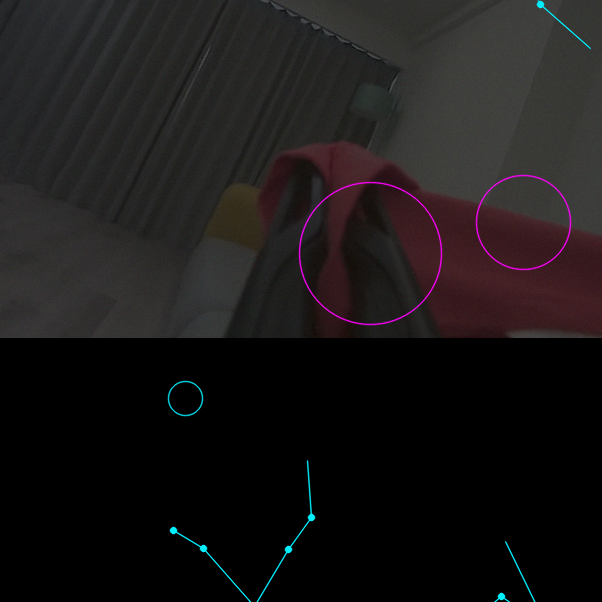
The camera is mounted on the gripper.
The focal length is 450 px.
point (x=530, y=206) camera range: 1.8 m
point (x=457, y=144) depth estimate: 2.3 m
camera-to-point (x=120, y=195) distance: 3.4 m
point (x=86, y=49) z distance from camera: 3.3 m
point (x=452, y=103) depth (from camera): 2.5 m
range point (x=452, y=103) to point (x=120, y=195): 2.4 m
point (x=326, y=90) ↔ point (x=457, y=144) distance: 1.6 m
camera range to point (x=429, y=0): 3.0 m
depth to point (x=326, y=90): 3.7 m
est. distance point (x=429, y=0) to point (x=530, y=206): 1.8 m
